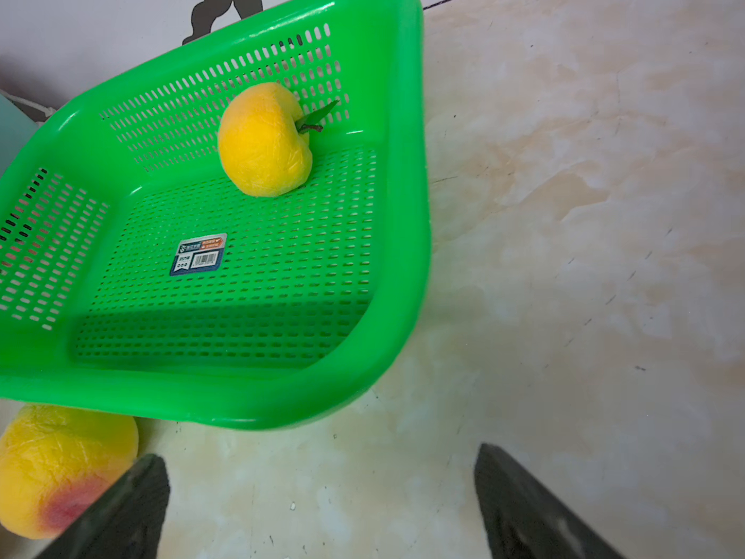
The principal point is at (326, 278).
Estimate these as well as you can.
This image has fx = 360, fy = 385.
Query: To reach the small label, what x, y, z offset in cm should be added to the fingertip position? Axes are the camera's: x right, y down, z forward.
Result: [-10.8, -6.4, 21.9]
